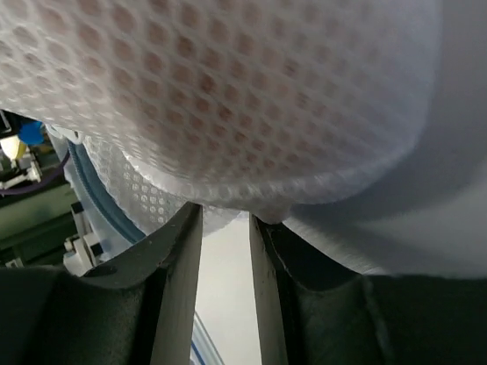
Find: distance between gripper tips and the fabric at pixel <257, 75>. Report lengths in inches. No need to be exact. 3 inches
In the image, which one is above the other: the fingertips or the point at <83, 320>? the fingertips
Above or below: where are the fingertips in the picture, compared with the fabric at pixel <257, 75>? below
